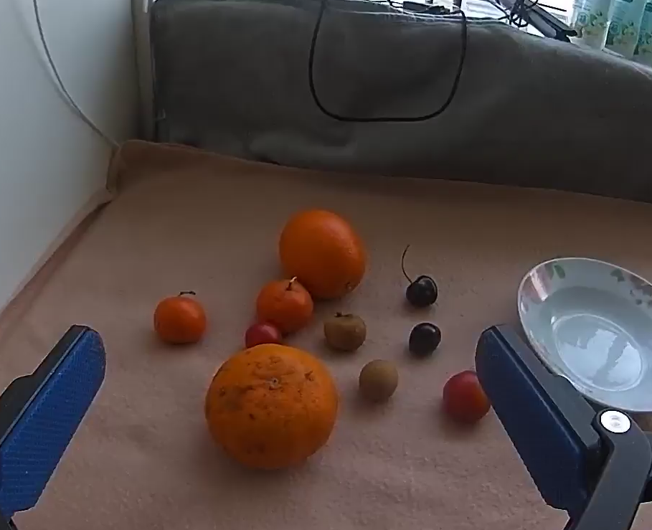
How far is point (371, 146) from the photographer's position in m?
0.459

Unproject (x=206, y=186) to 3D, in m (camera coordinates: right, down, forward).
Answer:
(-0.129, -0.084, 0.460)

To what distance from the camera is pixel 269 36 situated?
1.341ft

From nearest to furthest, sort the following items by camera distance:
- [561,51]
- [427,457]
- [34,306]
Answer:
[427,457] < [34,306] < [561,51]

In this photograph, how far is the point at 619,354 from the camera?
0.311 metres

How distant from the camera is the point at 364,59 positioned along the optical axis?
0.406 metres

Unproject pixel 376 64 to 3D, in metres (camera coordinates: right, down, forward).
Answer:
(0.053, -0.199, 0.410)

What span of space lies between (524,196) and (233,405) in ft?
1.364

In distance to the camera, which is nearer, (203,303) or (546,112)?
(203,303)

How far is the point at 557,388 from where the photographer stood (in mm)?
81

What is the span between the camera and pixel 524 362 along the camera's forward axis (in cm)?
9.1

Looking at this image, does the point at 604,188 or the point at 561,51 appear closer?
the point at 561,51

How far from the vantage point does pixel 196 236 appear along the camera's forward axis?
0.399 metres

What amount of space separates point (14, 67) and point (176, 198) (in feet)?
0.731

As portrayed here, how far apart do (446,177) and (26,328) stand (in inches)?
17.43

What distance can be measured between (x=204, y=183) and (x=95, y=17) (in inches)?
8.47

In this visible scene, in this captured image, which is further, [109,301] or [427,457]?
[109,301]

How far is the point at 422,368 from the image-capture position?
305 mm

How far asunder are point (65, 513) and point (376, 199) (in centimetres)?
40.5

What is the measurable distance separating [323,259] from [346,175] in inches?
7.50

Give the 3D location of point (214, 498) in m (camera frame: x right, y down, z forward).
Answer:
(-0.058, 0.132, 0.215)

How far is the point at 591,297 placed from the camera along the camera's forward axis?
13.93 inches

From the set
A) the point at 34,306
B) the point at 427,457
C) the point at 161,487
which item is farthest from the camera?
the point at 34,306
